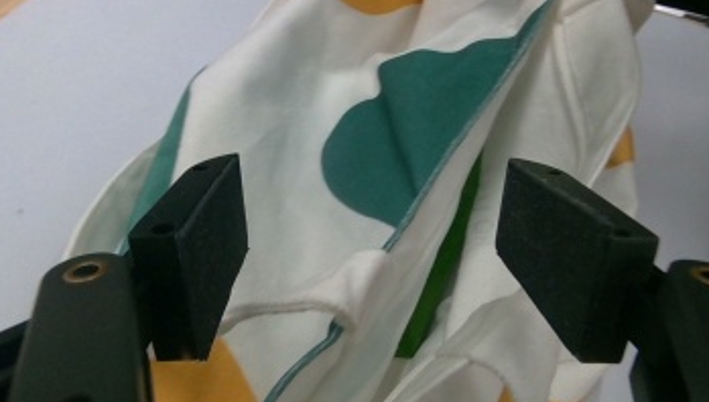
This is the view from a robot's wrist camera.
What is the depth value of the point at (500, 3)? Report lengths in cm. -> 23.3 cm.
Report the depth value at the point at (104, 94). Report lengths in cm. -> 28.4 cm.
For the point at (395, 70) and the point at (590, 17), whose distance to the camera is larger? -> The point at (395, 70).
How far from the point at (395, 70) is the point at (86, 139)? Report lengths in cm. -> 19.2 cm.
Distance of the point at (66, 181) from the lens? Report lengths in cm. -> 25.1 cm.
